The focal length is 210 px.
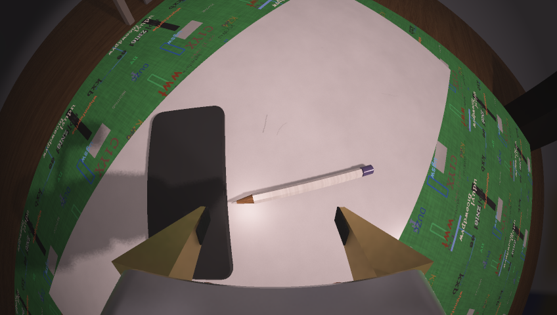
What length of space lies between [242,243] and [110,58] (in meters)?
0.315

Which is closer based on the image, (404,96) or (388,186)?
(388,186)

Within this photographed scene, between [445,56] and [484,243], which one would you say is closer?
[484,243]

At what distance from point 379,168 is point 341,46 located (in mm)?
163

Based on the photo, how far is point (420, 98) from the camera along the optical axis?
22.5 cm

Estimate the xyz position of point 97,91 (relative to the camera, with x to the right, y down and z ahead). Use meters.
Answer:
(-0.246, -0.090, 0.194)

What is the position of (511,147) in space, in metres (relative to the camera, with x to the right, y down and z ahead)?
(0.492, -0.022, 0.234)

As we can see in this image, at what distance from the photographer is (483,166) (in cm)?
21.0

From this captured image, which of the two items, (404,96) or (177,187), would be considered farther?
(404,96)

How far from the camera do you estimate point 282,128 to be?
0.196 m

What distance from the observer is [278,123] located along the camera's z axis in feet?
0.646

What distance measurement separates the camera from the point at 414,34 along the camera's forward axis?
272 mm

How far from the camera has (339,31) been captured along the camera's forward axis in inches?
9.62

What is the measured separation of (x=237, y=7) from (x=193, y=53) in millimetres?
109

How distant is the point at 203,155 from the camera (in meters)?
0.175

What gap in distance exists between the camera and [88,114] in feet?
0.606

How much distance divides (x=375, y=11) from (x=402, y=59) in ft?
0.396

